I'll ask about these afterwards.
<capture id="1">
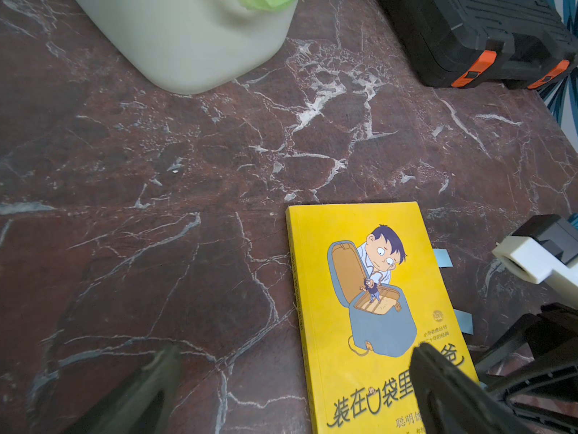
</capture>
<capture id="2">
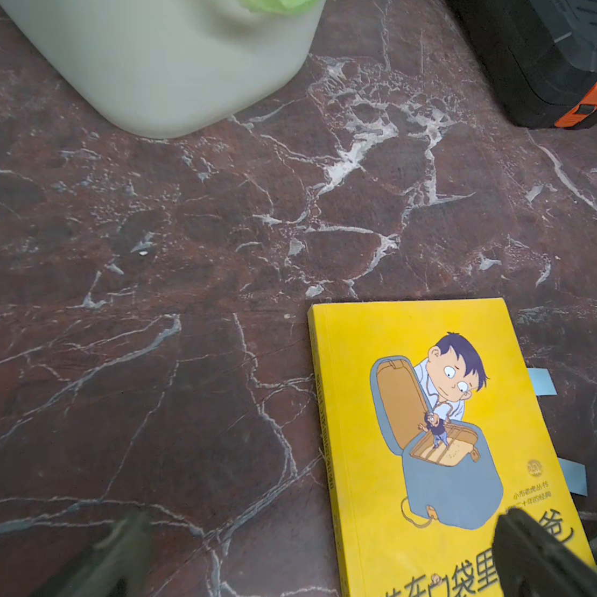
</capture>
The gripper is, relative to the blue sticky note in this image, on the left.
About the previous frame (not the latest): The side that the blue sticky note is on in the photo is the right.
